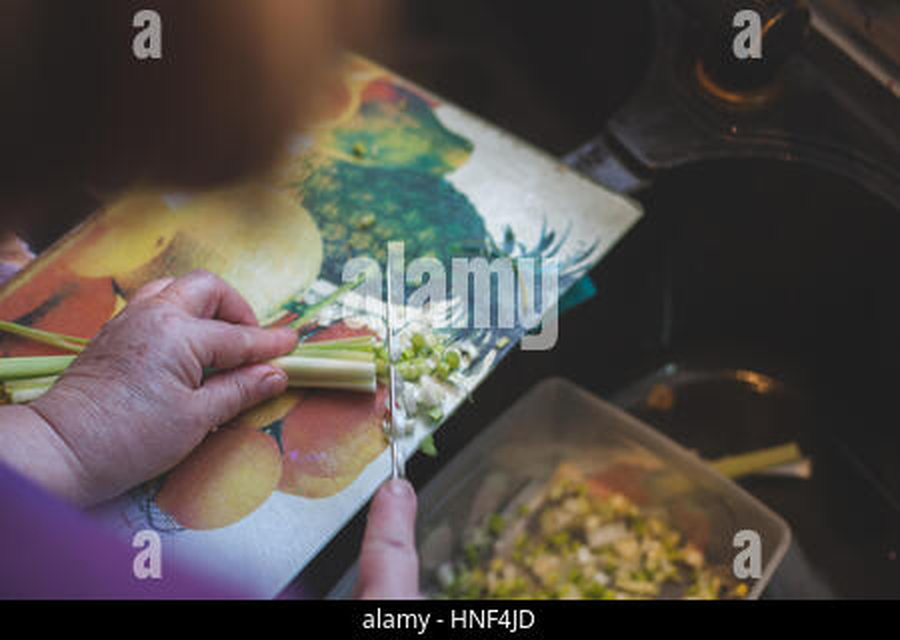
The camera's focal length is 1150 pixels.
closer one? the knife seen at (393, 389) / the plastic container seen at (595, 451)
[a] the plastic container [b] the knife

b

